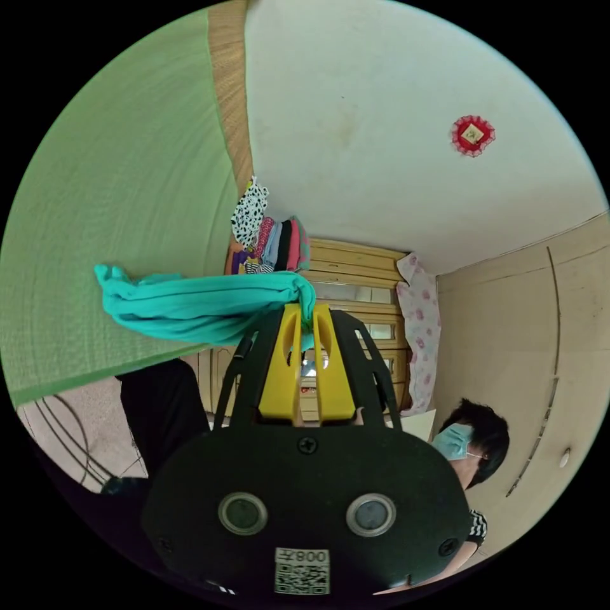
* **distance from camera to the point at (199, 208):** 42.6 cm
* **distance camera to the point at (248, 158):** 72.3 cm
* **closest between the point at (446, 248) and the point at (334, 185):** the point at (334, 185)
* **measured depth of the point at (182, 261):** 39.6 cm
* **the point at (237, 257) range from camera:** 76.0 cm
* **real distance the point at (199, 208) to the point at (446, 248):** 225.2 cm
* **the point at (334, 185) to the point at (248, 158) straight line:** 59.1 cm
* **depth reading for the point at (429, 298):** 181.3 cm
